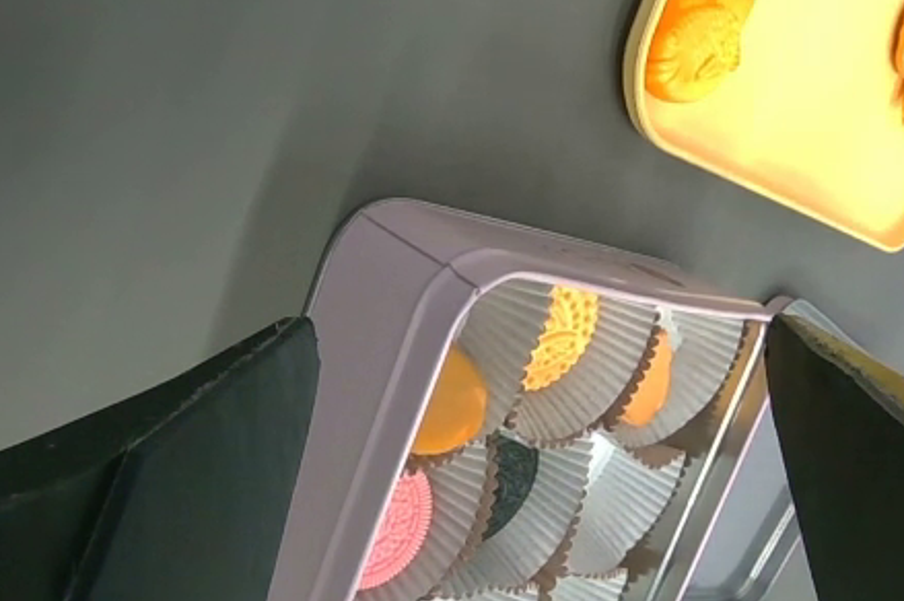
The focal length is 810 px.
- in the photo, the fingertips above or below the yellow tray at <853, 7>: Below
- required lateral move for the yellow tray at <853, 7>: Right
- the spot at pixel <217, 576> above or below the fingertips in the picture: Below
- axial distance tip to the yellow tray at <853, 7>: 0.24 m
